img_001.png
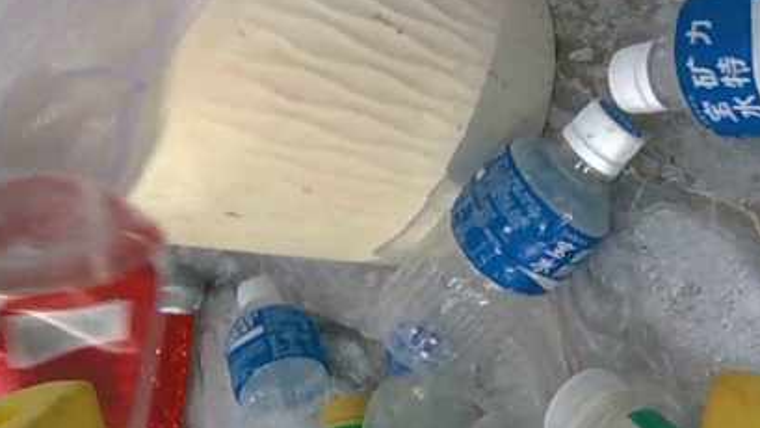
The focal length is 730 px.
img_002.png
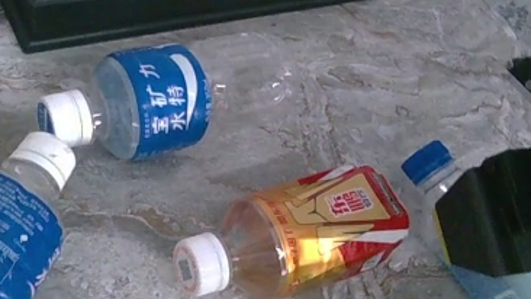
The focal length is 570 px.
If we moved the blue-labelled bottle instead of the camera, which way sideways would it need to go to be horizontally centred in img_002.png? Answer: right
